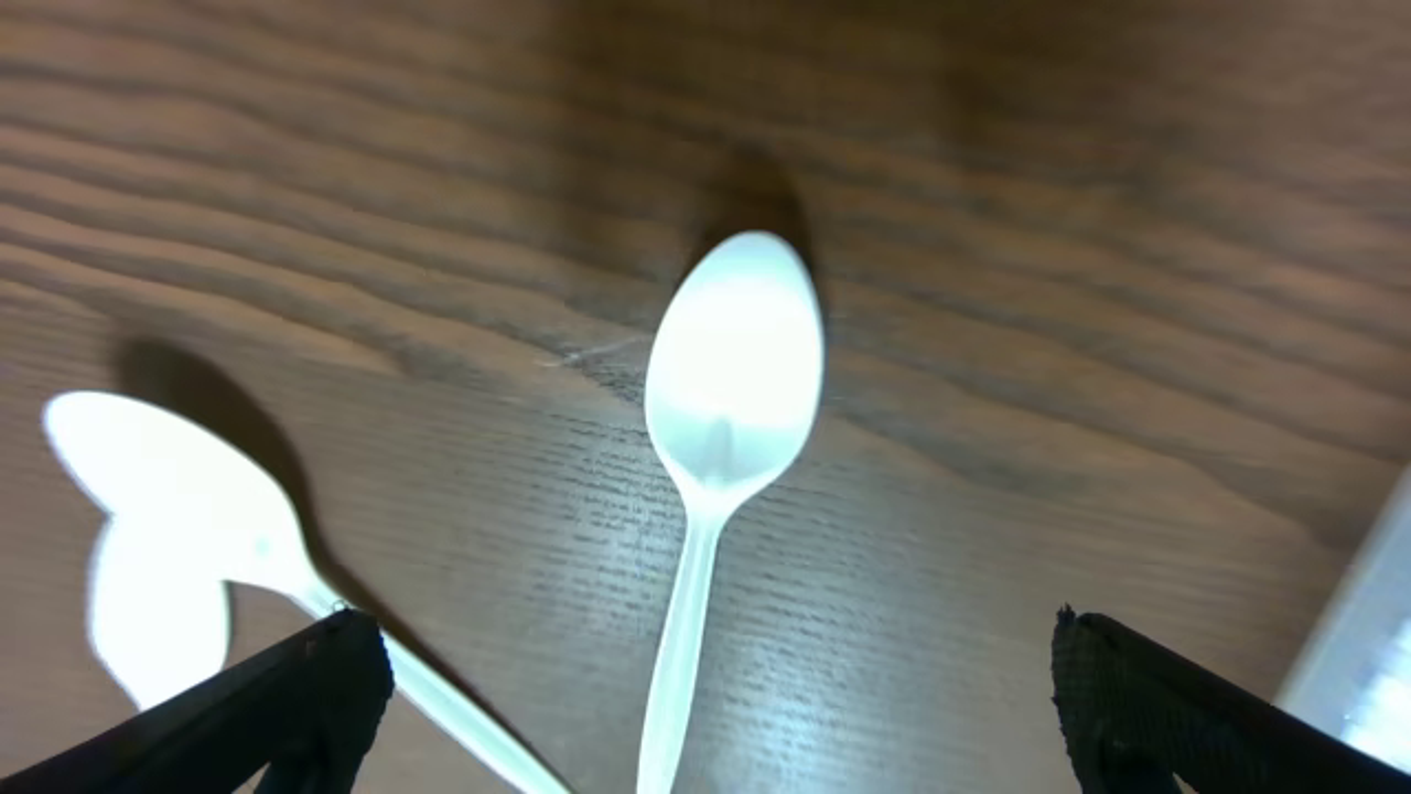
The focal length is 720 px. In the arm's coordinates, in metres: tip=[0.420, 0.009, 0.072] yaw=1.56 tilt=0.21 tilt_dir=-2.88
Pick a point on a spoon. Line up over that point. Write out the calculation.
Spoon: pixel (737, 349)
Where the gripper would land: (725, 469)
Gap right in the image ≈ 0.003 m
Gap up in the image ≈ 0.028 m
Image right, in the arm's axes = (cos(yaw), sin(yaw)) = (cos(1.56), sin(1.56)) = (0.011, 1.000)
Image up, in the arm's axes = (-sin(yaw), cos(yaw)) = (-1.000, 0.011)
Move = gap right × image right + gap up × image up = 0.003 × (0.011, 1.000) + 0.028 × (-1.000, 0.011) = (-0.028, 0.003) m
New position = tip + move = (0.420, 0.009) + (-0.028, 0.003) = (0.392, 0.012) m
Distance to move = √((-0.028)² + 0.003²) = 0.028 m
Lined up already (within 0.02 m)? 0.028 ≥ 0.02, so no
